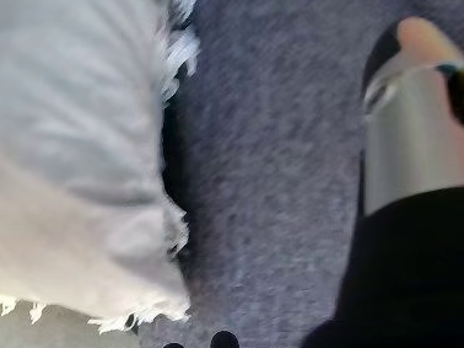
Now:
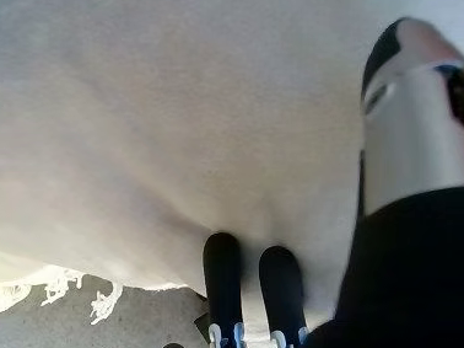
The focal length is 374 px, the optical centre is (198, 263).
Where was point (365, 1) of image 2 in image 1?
[88, 230]
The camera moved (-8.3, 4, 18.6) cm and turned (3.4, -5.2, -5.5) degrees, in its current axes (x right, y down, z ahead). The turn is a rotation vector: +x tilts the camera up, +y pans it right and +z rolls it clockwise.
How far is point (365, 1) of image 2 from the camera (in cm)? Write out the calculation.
Same point in image 1: (88, 230)
Lens distortion: small
Corrected for the turn = (88, 230) rotated by (-3.4, 5.2, 5.5) degrees = (127, 244)
Disparity in y = 244 - 1 = 243 px
Pixels from centre = 244 - 263 = -19 px
Depth = (focal length * move down - pixels from centre * move ahead) / disparity = (374 * 4 - (-19) * 18.6) / 243 = (1496 - (-353.4)) / 243 = 1849.4 / 243 = 7.6 cm
